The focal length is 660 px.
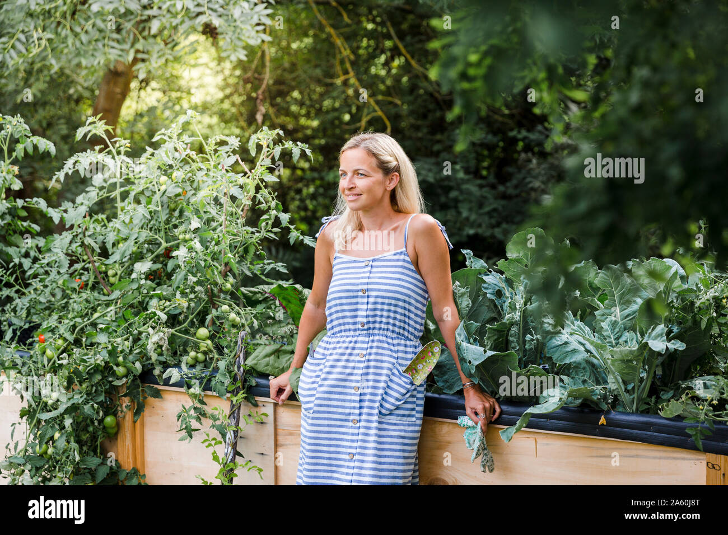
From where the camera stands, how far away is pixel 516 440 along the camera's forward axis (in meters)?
1.78

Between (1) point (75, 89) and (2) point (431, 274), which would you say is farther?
(1) point (75, 89)

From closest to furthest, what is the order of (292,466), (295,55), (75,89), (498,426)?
(498,426) → (292,466) → (75,89) → (295,55)

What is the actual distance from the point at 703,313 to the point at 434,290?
0.71 m

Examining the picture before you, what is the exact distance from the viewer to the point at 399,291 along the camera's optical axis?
1.87m

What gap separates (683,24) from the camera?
2.22ft

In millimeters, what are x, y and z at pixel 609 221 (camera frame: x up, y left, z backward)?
(49, -261, -698)

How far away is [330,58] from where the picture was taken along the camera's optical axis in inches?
295

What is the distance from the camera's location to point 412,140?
7.14 metres

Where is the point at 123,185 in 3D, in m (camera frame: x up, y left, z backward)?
(0.65, 1.91, -5.21)

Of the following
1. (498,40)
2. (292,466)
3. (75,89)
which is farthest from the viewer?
(75,89)

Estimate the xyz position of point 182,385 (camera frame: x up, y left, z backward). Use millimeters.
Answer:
(-420, 642, -2324)

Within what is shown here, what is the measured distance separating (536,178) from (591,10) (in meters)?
5.88

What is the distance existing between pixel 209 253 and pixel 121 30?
10.4 ft

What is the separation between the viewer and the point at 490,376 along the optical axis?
1833 mm

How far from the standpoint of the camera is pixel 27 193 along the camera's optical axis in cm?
624

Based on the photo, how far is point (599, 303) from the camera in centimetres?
197

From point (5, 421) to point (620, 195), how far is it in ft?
9.04

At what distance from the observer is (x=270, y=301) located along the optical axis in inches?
101

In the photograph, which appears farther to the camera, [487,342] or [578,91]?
[487,342]

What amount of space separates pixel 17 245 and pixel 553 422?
233cm

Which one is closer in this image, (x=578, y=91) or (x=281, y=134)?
(x=578, y=91)

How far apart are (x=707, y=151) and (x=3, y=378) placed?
2.72 meters
